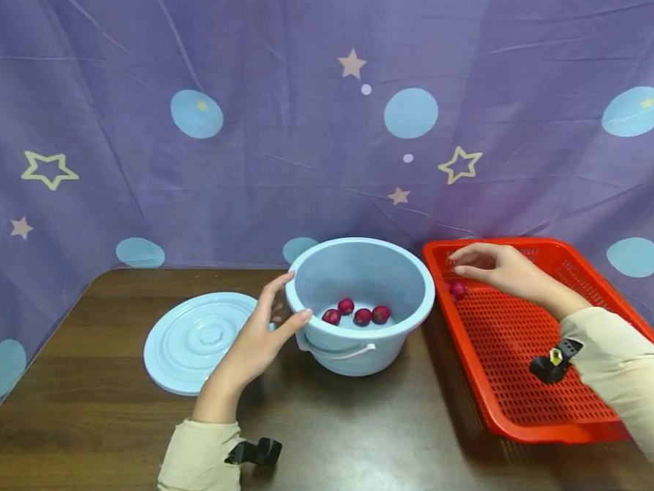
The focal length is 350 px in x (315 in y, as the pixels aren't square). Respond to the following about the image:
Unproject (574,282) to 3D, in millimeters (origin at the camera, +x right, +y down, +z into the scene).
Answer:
(419, 70, 574)

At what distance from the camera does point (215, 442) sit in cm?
33.5

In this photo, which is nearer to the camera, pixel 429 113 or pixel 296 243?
pixel 429 113

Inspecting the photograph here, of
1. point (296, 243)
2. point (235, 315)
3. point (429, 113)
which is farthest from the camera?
point (296, 243)

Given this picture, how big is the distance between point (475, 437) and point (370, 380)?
0.512ft

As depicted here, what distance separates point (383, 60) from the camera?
441mm

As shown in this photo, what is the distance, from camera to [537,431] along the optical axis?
35.0cm

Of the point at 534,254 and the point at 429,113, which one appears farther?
the point at 534,254

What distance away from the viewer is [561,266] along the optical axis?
587 millimetres

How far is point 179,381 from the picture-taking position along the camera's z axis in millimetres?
503

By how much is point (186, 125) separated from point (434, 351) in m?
0.529

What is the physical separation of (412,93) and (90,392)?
0.630 m

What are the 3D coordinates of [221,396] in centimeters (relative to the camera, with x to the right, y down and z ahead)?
(-10.8, 17.3, 36.1)

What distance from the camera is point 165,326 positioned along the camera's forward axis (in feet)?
1.808

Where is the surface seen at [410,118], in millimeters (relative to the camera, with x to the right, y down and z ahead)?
(115, -195, 478)

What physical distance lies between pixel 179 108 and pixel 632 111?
2.084ft

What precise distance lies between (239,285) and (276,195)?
209 millimetres

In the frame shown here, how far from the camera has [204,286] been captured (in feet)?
2.191

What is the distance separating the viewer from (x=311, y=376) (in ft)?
1.669

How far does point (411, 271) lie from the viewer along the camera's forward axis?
48.1 cm

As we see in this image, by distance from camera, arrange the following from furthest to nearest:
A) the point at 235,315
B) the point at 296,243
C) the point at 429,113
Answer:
the point at 296,243 > the point at 235,315 > the point at 429,113

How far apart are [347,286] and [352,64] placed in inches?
14.24
